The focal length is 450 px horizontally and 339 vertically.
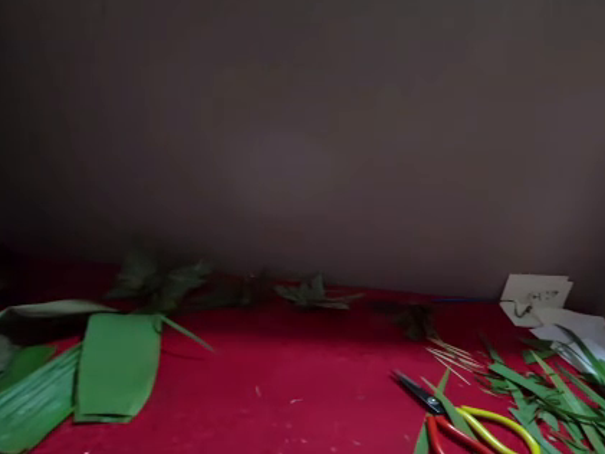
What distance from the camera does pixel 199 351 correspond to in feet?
1.482

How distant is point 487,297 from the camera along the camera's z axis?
62.4cm

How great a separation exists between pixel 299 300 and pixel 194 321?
0.407 ft

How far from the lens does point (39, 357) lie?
43.0cm

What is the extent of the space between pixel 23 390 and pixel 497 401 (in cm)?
40.8

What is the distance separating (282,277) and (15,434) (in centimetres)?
33.7

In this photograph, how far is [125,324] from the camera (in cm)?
47.0

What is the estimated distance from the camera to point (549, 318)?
0.565 meters

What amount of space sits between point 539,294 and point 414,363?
29.0cm

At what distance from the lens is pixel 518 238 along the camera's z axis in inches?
23.76

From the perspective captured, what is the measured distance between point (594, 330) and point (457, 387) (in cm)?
27.2

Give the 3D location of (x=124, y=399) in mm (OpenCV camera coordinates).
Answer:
(-143, 188, 381)

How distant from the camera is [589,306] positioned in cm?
58.6

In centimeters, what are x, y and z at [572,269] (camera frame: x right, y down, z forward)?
(39.1, 7.6, 59.1)

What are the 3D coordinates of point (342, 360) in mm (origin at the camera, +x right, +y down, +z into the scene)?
(39, 183, 451)

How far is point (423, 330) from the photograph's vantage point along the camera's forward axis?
51.1 cm

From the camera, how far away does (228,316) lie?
53.0 cm
